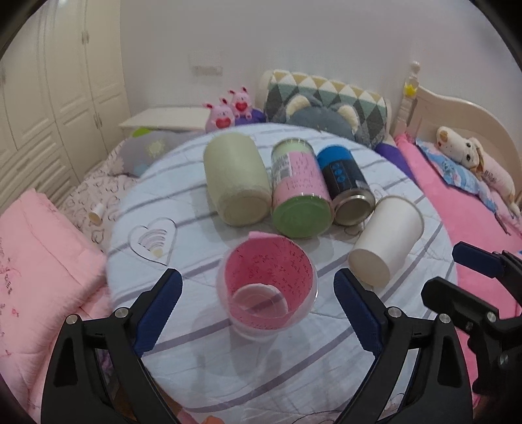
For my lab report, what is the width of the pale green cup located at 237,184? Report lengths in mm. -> 70
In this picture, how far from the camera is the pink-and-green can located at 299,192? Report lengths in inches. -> 7.4
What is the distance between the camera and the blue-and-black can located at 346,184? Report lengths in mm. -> 215
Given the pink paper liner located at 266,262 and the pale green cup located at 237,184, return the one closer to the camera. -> pink paper liner
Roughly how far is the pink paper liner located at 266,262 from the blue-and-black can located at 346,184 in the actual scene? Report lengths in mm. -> 133
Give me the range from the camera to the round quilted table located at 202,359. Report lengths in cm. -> 12.9
